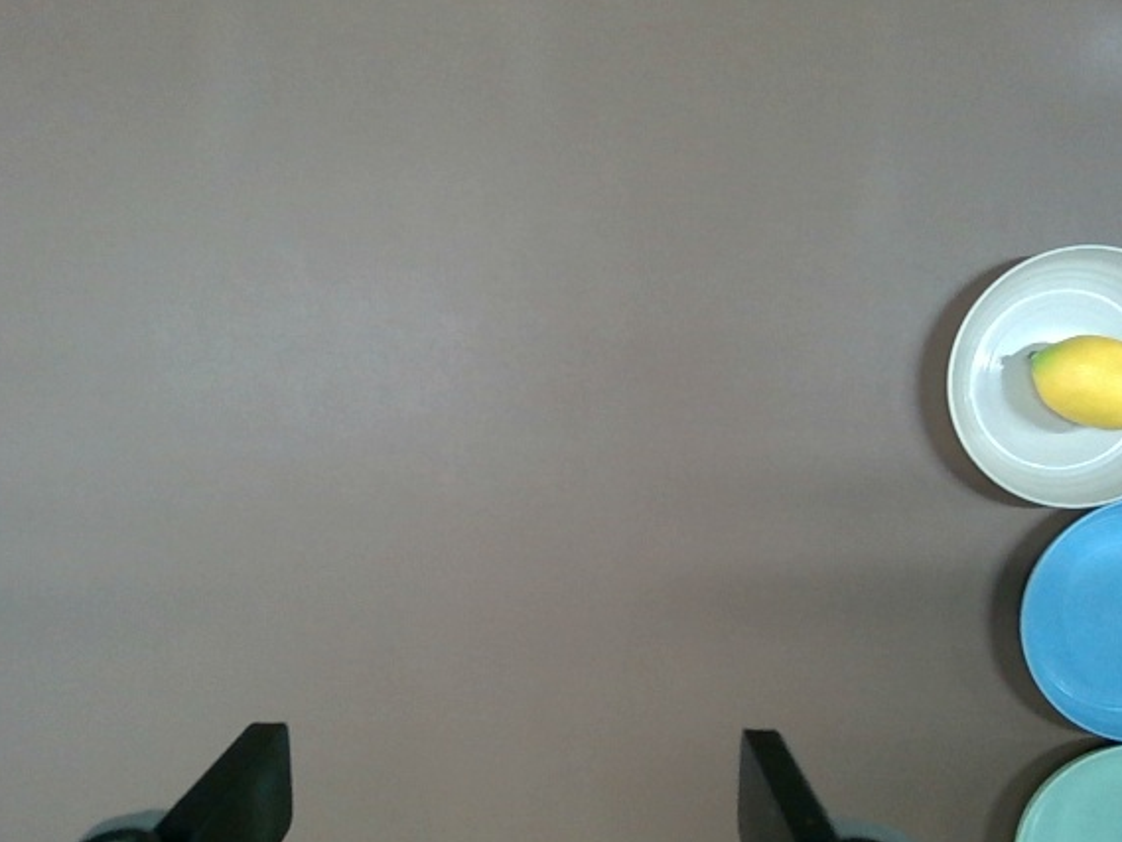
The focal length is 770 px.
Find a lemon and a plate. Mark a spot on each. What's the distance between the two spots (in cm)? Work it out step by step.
Lemon: at (1099, 381), depth ≈ 53.3 cm
Plate: at (1077, 290), depth ≈ 57.9 cm
Difference in the image plane ≈ 7.7 cm
Depth difference = 57.9 − 53.3 = 4.6 cm
Distance = √(difference in the image plane² + depth difference²) = √(7.7² + 4.6²) = 9.0 cm
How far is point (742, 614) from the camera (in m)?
0.624
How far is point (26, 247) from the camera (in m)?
0.617
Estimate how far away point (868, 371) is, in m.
0.602
